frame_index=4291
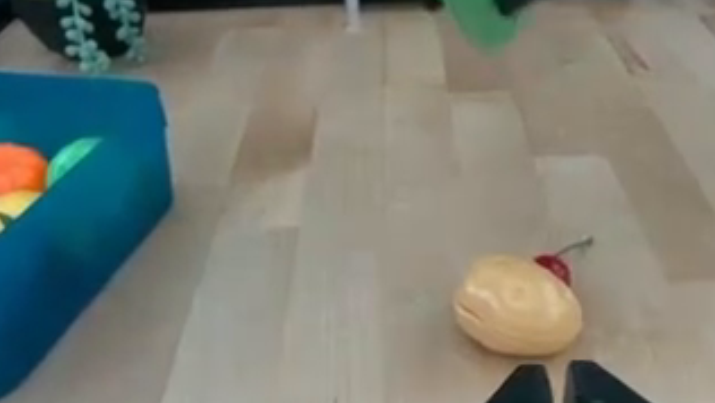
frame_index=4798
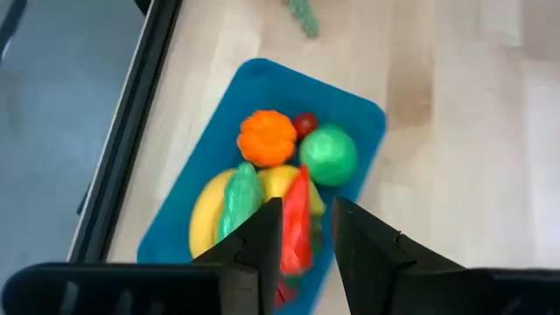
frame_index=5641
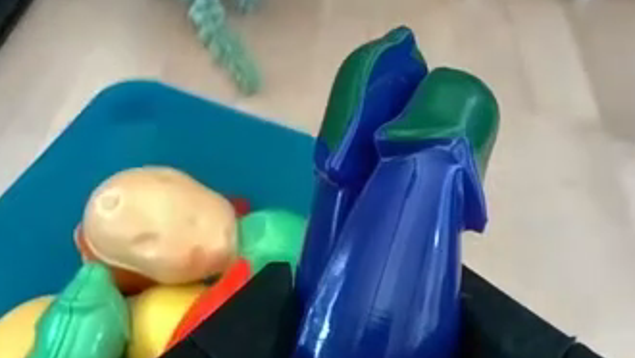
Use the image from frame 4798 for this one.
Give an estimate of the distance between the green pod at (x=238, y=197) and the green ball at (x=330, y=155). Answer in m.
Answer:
Around 0.078 m, point to point.
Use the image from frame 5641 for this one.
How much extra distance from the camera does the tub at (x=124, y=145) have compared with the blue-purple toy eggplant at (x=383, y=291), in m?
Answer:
The tub at (x=124, y=145) sits 0.201 m further back.
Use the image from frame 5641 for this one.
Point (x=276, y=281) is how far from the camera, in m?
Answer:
Close to 0.094 m.
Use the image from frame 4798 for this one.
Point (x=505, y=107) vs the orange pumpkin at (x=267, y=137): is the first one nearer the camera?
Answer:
No
